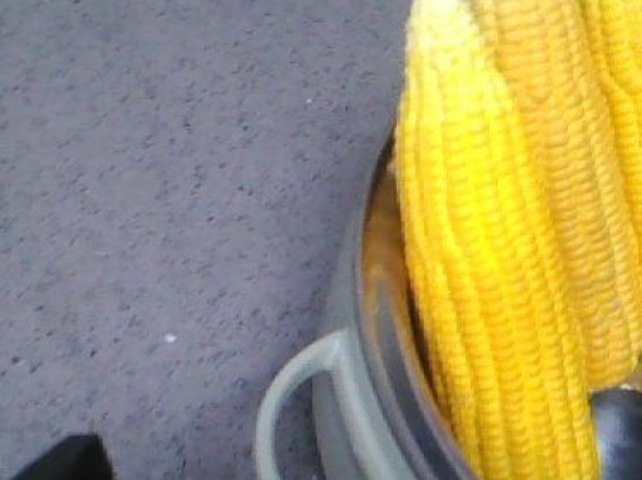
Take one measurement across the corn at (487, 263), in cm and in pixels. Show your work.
Real span ≈ 4.4 cm
Edge pixels: (410, 280), (556, 248)
Span in pixels = sqrt((556 - 410)^2 + (280 - 248)^2) = 149 px
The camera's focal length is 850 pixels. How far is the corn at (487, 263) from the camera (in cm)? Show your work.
Depth = focal length * real span / span in pixels = 850 * 4.4 / 149 = 25.1 cm
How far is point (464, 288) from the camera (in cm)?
24.9
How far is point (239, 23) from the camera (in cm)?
47.1
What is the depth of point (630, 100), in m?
0.283
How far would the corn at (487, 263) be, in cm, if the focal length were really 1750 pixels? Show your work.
Depth = focal length * real span / span in pixels = 1750 * 4.4 / 149 = 51.7 cm
